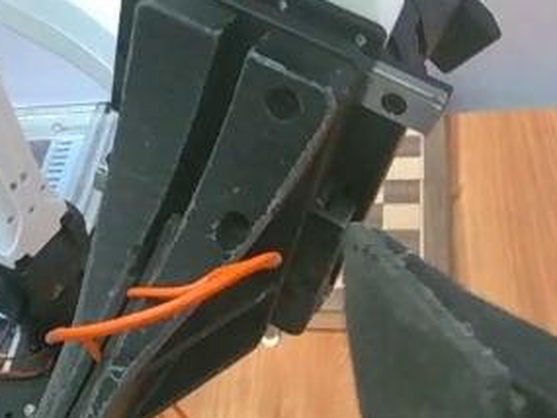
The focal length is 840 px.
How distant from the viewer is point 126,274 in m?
0.20

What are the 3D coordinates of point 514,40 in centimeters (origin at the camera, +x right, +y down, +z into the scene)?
(22.7, -16.6, 84.3)

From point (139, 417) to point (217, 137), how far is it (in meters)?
0.08

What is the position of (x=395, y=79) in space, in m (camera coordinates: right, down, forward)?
(0.025, -0.029, 0.187)

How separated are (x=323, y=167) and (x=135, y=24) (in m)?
0.06

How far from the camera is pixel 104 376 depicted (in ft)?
0.63

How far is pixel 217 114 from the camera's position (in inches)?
7.48

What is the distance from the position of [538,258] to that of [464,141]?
0.500 feet

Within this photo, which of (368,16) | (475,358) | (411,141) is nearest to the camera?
(475,358)

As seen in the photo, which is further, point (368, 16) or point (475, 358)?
point (368, 16)

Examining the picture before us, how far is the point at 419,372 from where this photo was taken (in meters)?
0.10

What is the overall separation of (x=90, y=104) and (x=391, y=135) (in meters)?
0.79

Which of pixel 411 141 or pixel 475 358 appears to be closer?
pixel 475 358

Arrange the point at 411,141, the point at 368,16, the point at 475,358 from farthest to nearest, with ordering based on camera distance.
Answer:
the point at 411,141 → the point at 368,16 → the point at 475,358

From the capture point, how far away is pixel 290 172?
183 millimetres

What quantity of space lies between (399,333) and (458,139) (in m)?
0.75

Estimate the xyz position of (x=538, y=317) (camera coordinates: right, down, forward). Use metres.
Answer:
(0.199, 0.083, 0.693)

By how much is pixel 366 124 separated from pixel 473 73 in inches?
27.74

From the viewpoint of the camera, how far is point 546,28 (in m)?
0.83

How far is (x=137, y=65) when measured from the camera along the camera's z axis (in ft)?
0.61

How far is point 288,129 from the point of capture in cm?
18.0

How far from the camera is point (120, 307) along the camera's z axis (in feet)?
0.64
